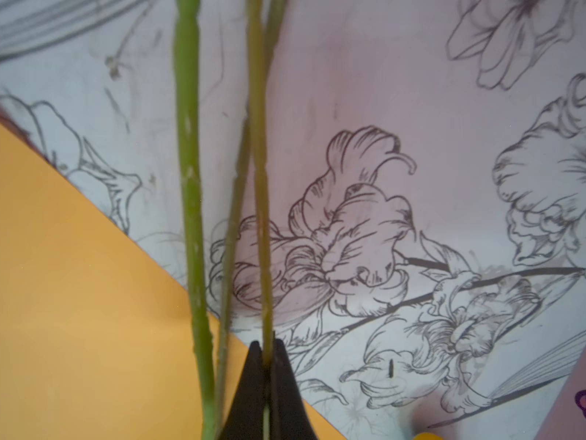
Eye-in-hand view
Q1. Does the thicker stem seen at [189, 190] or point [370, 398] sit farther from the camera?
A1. Point [370, 398]

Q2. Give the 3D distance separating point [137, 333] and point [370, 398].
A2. 12 cm

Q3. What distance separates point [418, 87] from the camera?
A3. 9 cm

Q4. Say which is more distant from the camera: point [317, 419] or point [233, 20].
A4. Point [317, 419]

